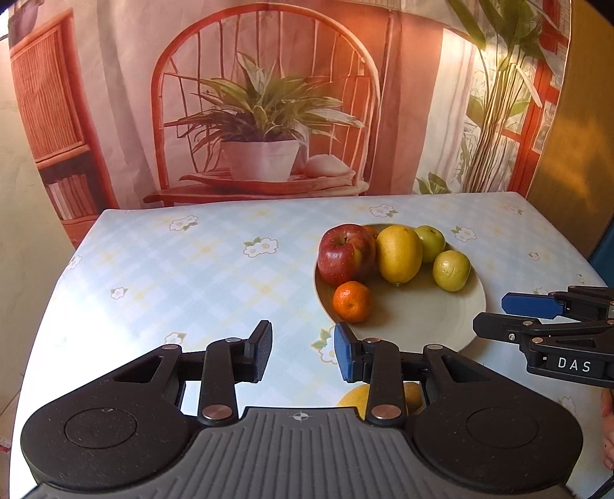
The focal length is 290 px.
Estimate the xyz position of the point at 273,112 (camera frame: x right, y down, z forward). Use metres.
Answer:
(-0.048, -0.253, 0.448)

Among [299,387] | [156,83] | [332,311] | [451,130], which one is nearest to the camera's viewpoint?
[299,387]

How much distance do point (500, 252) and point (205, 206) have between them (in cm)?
48.1

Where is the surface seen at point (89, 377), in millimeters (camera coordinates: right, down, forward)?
(-221, 124, 219)

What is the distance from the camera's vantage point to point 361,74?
0.410 metres

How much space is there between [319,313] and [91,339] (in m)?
0.264

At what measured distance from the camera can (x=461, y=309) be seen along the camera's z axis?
288 mm

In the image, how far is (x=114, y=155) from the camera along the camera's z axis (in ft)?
1.474

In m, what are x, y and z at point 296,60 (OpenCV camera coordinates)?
(-0.007, -0.322, 0.385)

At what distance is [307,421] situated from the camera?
56 mm

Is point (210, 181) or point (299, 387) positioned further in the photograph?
point (210, 181)

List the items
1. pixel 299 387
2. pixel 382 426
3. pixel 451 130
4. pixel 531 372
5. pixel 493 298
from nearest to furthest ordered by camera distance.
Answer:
pixel 382 426
pixel 531 372
pixel 299 387
pixel 493 298
pixel 451 130

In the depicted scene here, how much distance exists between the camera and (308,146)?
498 millimetres

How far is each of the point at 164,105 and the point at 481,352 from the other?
59.0 centimetres

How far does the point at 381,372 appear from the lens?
80mm

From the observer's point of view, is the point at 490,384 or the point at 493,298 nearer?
the point at 490,384

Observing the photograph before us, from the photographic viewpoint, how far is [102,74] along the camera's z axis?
33.2 centimetres

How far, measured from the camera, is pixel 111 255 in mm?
355

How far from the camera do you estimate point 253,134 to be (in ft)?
1.549

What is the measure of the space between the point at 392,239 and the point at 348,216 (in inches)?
5.61

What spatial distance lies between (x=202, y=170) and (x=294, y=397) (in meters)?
0.450

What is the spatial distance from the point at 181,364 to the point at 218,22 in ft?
1.559
